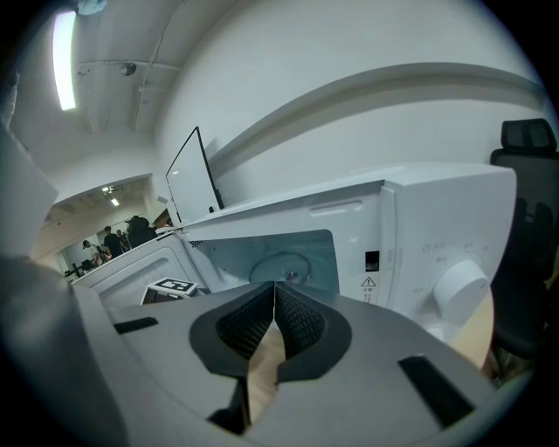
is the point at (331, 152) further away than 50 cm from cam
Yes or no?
yes
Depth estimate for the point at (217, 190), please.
101.3 cm
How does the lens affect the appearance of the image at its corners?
The corners are darkened by a rounded black border, consistent with a wide-angle lens.
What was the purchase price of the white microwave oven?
The photo cannot show that.
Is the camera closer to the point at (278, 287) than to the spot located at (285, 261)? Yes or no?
yes
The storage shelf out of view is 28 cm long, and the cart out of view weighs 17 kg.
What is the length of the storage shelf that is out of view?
It is 28 cm.
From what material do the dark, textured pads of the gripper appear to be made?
They appear to be made of black rubber or a similar flexible plastic.
